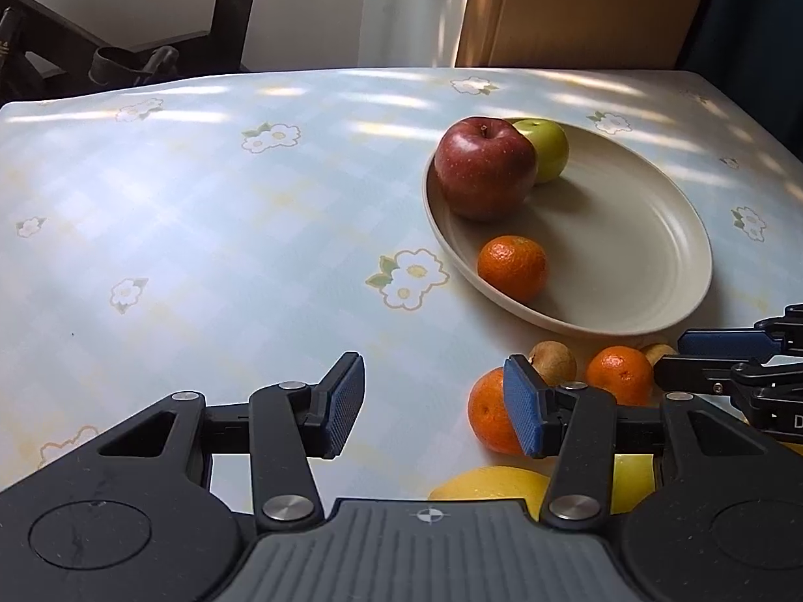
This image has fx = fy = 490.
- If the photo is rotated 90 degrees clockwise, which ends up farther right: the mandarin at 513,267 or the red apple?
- the red apple
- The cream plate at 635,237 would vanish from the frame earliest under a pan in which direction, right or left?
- left
